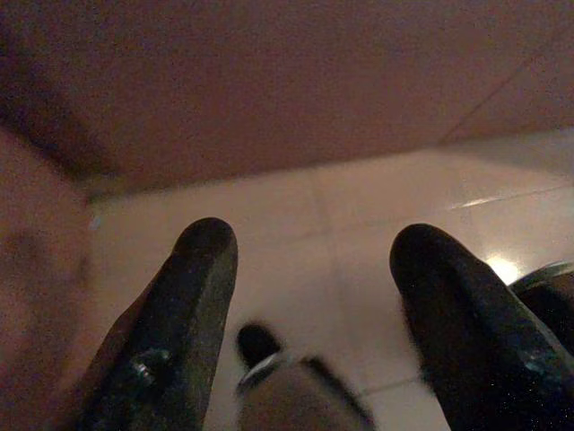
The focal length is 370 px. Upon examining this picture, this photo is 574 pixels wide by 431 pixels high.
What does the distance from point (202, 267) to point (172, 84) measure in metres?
0.354

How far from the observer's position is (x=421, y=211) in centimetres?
71.8

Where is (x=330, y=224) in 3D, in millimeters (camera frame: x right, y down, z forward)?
(76, 18, 687)

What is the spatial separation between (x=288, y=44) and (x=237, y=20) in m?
0.064

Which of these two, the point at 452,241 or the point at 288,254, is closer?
the point at 452,241

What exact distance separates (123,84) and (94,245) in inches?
14.44

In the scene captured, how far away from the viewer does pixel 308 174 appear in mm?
711

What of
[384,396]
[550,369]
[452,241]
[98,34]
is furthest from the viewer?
[384,396]

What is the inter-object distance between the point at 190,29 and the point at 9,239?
0.953 feet

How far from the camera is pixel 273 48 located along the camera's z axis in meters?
0.363

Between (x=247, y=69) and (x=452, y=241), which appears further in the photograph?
(x=247, y=69)

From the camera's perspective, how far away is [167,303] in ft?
0.211

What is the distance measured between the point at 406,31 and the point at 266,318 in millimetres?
477

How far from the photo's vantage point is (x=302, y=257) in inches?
26.26

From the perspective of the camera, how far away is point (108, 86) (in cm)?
36.3

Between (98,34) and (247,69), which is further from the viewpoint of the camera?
(247,69)

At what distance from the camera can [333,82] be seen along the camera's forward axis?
0.444 m

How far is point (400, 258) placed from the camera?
0.329ft

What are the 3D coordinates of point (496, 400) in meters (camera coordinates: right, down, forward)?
(0.034, 0.030, 0.059)

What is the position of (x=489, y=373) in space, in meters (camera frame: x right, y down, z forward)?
(0.033, 0.027, 0.060)

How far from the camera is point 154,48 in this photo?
328mm

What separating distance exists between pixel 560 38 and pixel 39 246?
0.708 metres

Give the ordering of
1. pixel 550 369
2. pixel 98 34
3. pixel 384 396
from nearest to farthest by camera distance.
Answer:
pixel 550 369
pixel 98 34
pixel 384 396
